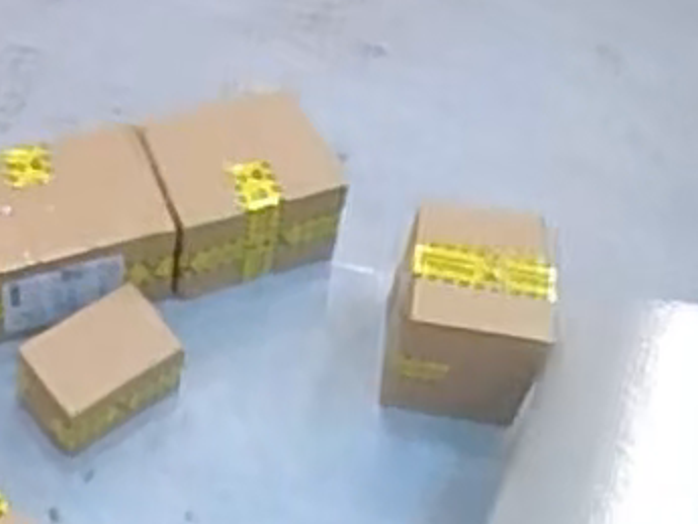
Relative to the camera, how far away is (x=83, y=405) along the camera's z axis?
54.26 inches

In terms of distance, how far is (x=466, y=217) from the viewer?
4.723 feet

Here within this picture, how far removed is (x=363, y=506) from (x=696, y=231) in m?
0.59

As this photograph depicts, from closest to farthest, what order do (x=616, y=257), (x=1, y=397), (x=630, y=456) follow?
(x=630, y=456) → (x=1, y=397) → (x=616, y=257)

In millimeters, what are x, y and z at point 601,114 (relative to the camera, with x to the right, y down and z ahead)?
(337, -199, 1861)

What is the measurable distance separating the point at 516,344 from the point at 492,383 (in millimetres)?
57

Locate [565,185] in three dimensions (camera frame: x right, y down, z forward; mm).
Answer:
(277, -99, 1786)

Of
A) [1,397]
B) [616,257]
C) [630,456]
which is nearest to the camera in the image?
[630,456]

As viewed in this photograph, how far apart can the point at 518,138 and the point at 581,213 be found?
13.1 cm

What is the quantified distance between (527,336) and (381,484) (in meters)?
0.22

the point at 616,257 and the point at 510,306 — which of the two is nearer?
the point at 510,306

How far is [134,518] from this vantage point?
1440 millimetres

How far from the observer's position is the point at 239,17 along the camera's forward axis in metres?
1.85

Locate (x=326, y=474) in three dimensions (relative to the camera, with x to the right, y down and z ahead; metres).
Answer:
(-0.025, 0.227, 1.482)

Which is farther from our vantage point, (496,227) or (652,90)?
(652,90)

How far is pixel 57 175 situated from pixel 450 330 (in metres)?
0.46

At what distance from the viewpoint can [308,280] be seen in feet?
5.25

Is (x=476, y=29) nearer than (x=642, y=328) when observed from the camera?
No

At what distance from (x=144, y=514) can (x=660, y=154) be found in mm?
834

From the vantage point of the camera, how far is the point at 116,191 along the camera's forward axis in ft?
4.84

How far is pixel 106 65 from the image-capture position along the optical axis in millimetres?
1761

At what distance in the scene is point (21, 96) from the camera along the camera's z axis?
172.7cm

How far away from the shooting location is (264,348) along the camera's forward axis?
1555mm
